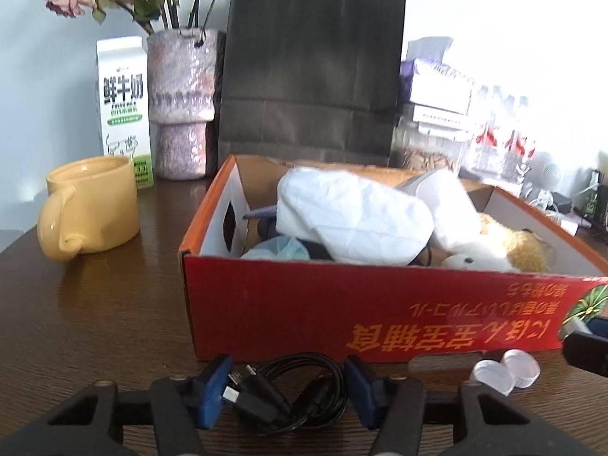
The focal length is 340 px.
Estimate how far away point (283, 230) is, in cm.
20.1
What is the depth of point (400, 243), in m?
0.207
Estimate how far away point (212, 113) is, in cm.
46.1
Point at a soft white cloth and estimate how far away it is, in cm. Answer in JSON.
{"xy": [364, 220], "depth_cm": 21.0}
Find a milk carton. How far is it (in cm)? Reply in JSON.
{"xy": [121, 58], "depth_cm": 35.8}
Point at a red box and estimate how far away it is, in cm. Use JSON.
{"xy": [254, 310], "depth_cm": 17.0}
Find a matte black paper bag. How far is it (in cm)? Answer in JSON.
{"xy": [310, 73], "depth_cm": 42.5}
